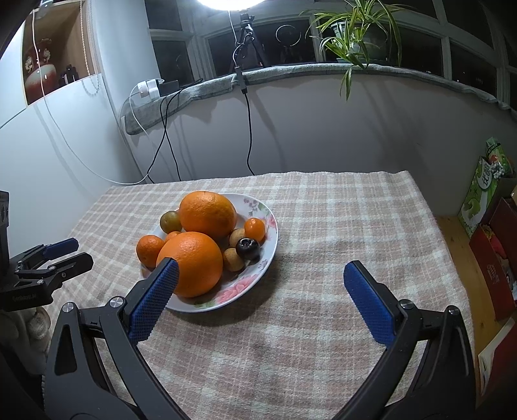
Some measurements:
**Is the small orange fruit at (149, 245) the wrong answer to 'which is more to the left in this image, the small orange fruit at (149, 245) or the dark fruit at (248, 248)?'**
No.

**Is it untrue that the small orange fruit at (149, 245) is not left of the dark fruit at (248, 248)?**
Yes.

